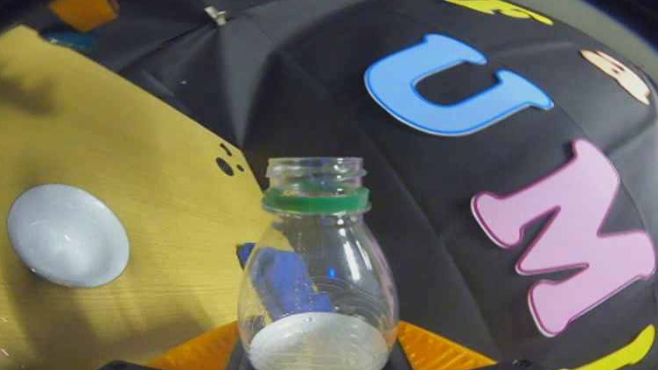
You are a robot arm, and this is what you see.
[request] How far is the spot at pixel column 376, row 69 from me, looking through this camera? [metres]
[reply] about 0.511 m
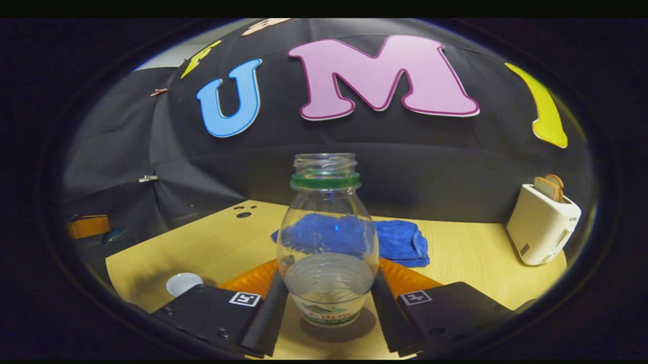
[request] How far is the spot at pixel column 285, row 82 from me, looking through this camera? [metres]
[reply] about 0.323 m
